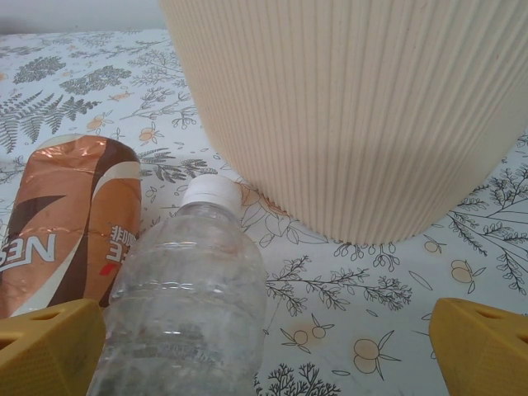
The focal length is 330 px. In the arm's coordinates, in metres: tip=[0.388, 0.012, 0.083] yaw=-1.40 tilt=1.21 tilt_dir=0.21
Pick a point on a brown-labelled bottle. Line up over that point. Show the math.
Brown-labelled bottle: at (70, 214)
Spot straight below the gripper: (280, 378)
Offset right in the image ≈ -0.088 m
Offset up in the image ≈ 0.054 m
Image right, in the arm's axes = (cos(yaw), sin(yaw)) = (cos(-1.40), sin(-1.40)) = (0.170, -0.985)
Image up, in the arm's axes = (-sin(yaw), cos(yaw)) = (0.985, 0.170)
Move = offset right · image right + offset up · image up = -0.088 · (0.170, -0.985) + 0.054 · (0.985, 0.170) = (0.038, 0.096) m
Goal = tip + move = (0.388, 0.012) + (0.038, 0.096) = (0.426, 0.108) m
Length of the move = √(0.038² + 0.096²) = 0.103 m
Lined up before moving (within 0.02 m)? 0.103 ≥ 0.02, so no
